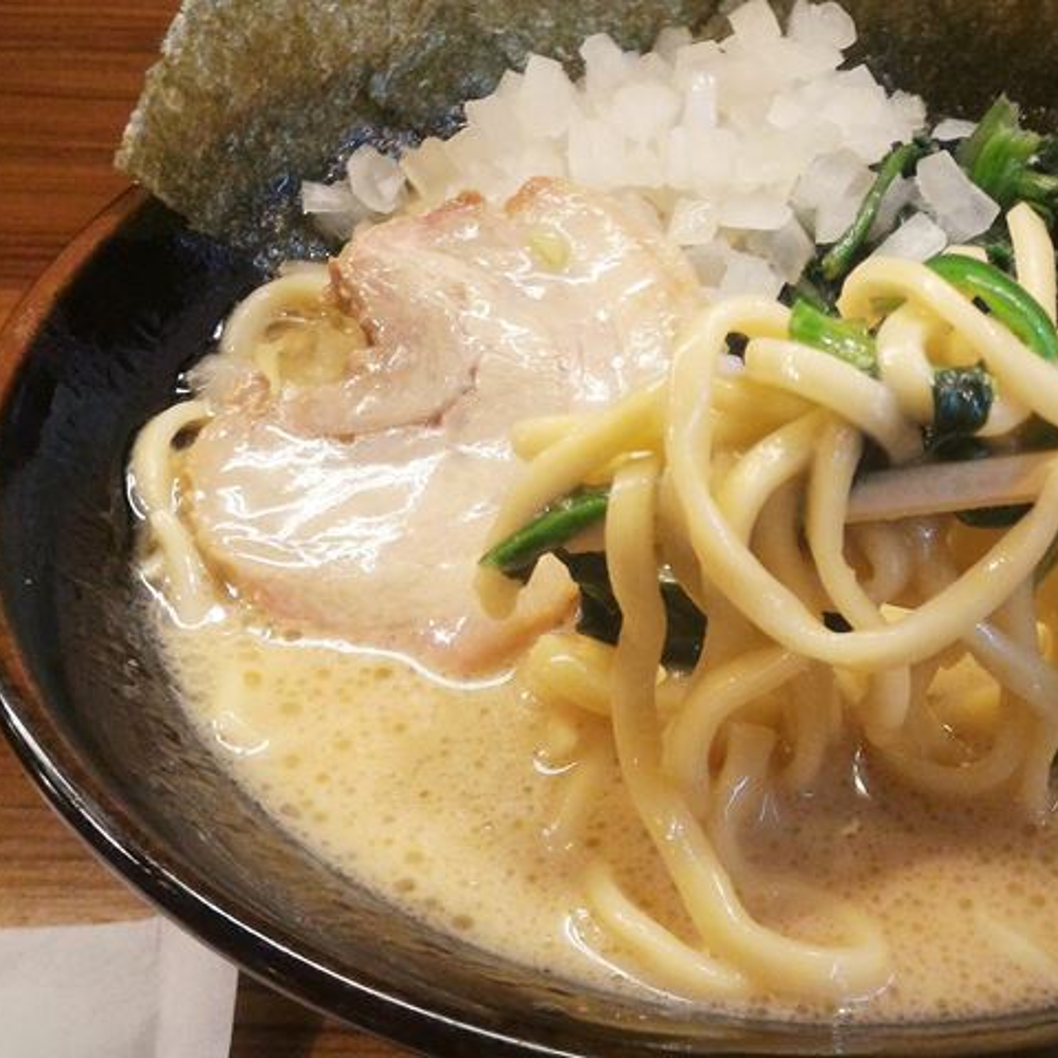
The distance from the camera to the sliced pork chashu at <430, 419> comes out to 253 millimetres.
